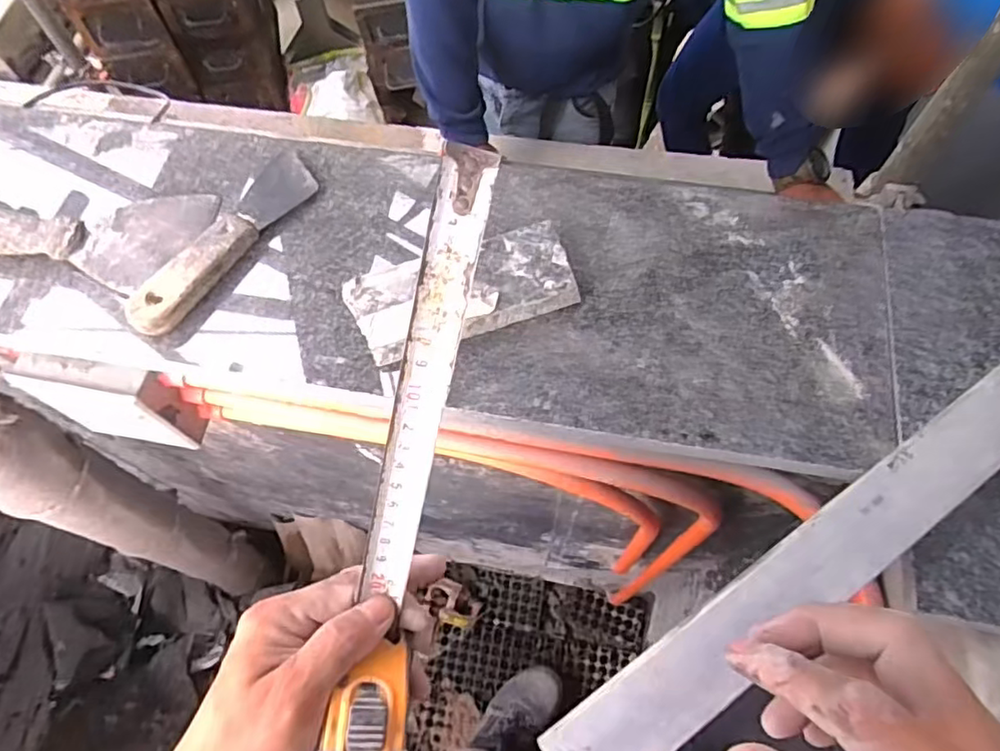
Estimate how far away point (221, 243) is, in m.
0.426
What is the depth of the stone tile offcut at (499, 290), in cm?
41.1
